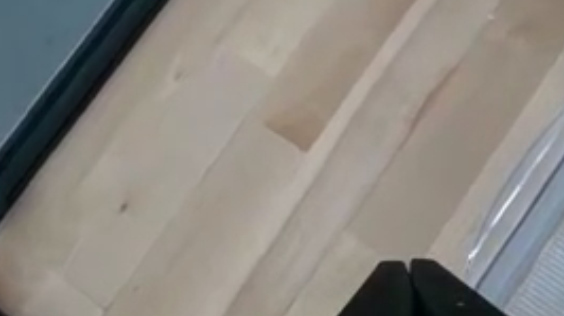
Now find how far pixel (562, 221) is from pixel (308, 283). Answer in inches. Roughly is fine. 6 inches
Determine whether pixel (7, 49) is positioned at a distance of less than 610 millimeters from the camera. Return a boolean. false
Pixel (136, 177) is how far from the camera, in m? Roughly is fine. 0.44 meters
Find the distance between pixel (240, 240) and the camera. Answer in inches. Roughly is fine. 16 inches
